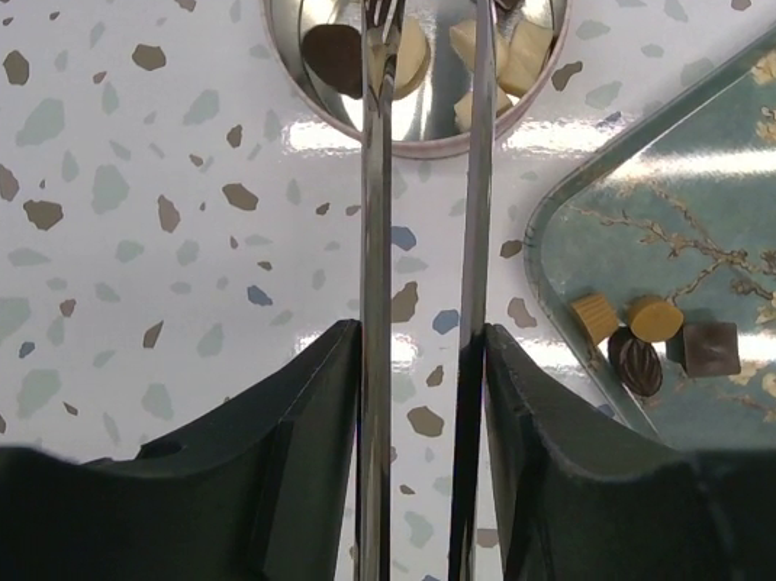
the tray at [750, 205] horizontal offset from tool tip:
Right by 6.5 in.
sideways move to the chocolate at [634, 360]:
Right by 4.0 in.
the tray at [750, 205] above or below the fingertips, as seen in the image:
Above.
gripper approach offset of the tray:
5.0 in.
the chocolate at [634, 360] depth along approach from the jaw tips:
2.5 in.
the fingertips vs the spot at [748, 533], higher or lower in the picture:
Higher.
